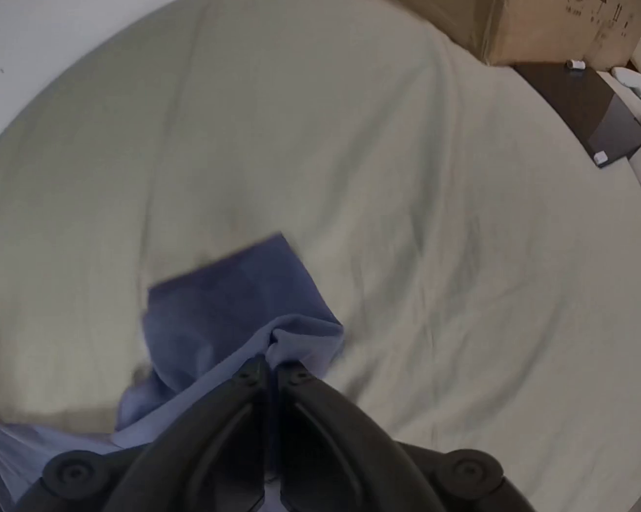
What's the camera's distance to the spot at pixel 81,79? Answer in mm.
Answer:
~347 millimeters
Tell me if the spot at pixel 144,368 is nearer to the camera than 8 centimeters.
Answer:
no
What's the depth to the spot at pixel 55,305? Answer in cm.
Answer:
~19.4 centimeters
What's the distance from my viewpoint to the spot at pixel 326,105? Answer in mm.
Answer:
~233 millimeters
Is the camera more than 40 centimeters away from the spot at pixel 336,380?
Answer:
no
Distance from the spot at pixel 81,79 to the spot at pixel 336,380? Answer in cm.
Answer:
~69.5 centimeters
